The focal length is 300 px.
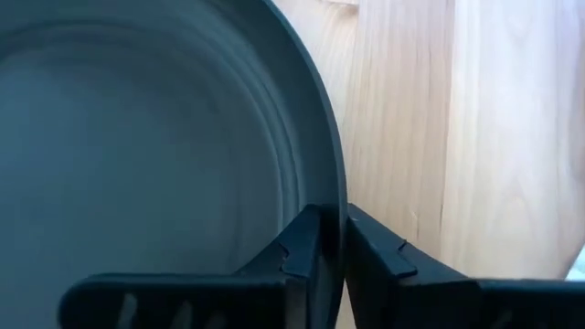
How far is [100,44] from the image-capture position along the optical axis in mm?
136

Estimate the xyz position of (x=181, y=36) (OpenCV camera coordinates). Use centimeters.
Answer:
(-5.1, -5.9, 13.1)

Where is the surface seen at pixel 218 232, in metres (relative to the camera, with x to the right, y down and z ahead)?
(-0.032, 0.027, 0.121)

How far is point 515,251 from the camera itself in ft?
0.399

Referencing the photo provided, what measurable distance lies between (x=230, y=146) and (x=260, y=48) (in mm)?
42

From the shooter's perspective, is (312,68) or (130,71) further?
(130,71)

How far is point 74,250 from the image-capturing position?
0.403ft

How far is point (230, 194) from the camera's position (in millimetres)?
124

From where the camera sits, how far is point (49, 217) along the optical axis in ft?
0.412

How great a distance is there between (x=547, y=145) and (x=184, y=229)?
16.3 centimetres

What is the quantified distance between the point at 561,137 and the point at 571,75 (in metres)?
0.032

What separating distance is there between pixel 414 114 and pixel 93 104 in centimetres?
14.7

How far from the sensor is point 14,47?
0.138 meters

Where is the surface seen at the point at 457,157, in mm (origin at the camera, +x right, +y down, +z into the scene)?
(72, -4, 131)

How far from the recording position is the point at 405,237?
12.4 centimetres

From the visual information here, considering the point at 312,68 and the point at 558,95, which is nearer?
the point at 312,68

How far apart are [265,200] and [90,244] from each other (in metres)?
0.076

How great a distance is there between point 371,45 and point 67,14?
0.472 feet

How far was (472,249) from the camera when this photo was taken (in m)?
0.122

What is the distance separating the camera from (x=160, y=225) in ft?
0.403
